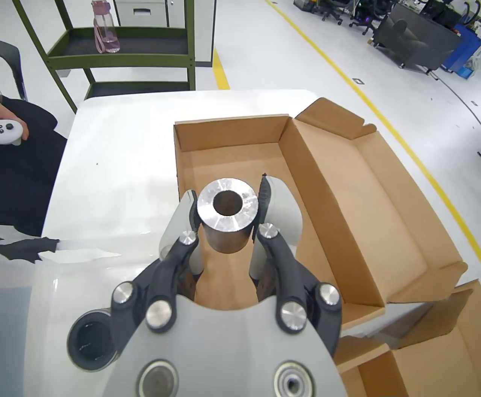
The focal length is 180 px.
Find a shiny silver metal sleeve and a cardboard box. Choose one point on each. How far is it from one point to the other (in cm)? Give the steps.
Shiny silver metal sleeve: at (229, 235), depth: about 10.3 cm
Cardboard box: at (373, 237), depth: about 23.8 cm
Offset across the image: about 19.9 cm
Depth offset = 23.8 - 10.3 = 13.5 cm
Straight-line distance = sqrt(offset across the image^2 + depth offset^2) = sqrt(19.9^2 + 13.5^2) = 24.0 cm
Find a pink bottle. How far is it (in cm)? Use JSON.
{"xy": [106, 36], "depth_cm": 79.4}
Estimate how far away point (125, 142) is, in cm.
34.8
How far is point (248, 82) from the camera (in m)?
1.570
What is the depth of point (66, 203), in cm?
28.0
